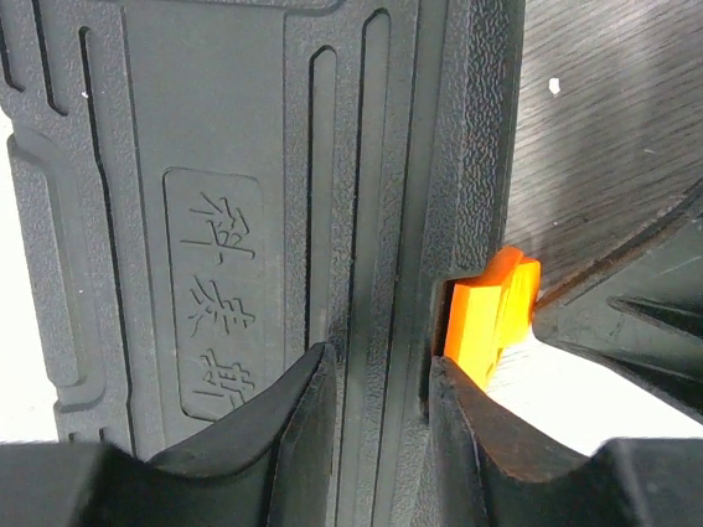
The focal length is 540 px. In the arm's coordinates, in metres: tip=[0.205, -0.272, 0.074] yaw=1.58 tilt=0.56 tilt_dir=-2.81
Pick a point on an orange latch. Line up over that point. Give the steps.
Orange latch: at (491, 303)
Where the gripper would land: (380, 364)
Gap right in the picture ≈ 0.029 m
Gap up in the picture ≈ 0.019 m
Picture right, in the arm's axes = (cos(yaw), sin(yaw)) = (cos(1.58), sin(1.58)) = (-0.009, 1.000)
Picture up, in the arm's axes = (-sin(yaw), cos(yaw)) = (-1.000, -0.009)
Move = gap right * picture right + gap up * picture up = 0.029 * (-0.009, 1.000) + 0.019 * (-1.000, -0.009) = (-0.019, 0.029) m
Target = tip + move = (0.205, -0.272) + (-0.019, 0.029) = (0.186, -0.243) m
Length of the move = sqrt((-0.019)^2 + 0.029^2) = 0.035 m
Lined up before moving (within 0.02 m)? 0.035 >= 0.02, so no
